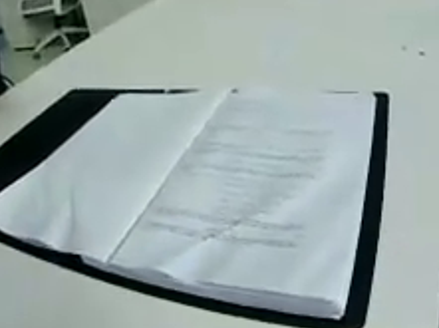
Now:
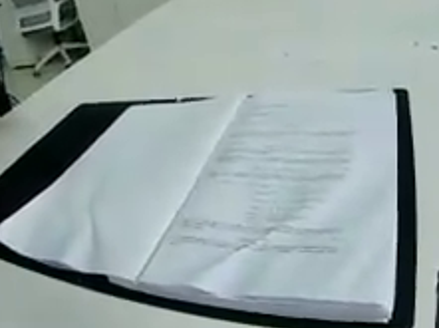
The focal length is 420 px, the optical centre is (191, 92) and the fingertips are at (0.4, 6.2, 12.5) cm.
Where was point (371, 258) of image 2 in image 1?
[330, 255]
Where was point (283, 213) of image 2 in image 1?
[251, 207]
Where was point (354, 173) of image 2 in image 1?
[325, 172]
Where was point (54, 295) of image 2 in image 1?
[32, 272]
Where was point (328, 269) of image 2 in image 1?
[288, 263]
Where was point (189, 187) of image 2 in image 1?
[165, 177]
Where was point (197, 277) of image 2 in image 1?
[164, 262]
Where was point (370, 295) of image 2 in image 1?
[324, 291]
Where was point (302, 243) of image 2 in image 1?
[266, 237]
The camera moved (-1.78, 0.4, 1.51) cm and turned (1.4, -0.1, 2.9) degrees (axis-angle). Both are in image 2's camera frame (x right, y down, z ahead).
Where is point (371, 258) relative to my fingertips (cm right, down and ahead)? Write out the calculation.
In image 1: (330, 255)
Lens distortion: too large to triangulate
Depth by eye ≈ 24.9 cm
Right of the camera ≈ 12.1 cm
Down from the camera ≈ 11.2 cm
From the fingertips = (right, down, depth) - fingertips = (12.1, 11.2, 24.9) - (0.4, 6.2, 12.5) = (11.7, 5.0, 12.4) cm
Between the fingers? no
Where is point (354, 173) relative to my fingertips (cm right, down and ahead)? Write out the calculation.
In image 1: (325, 172)
Lens distortion: too large to triangulate
Depth by eye ≈ 33.8 cm
Right of the camera ≈ 14.0 cm
Down from the camera ≈ 7.1 cm
From the fingertips = (right, down, depth) - fingertips = (14.0, 7.1, 33.8) - (0.4, 6.2, 12.5) = (13.6, 0.9, 21.3) cm
Between the fingers? no
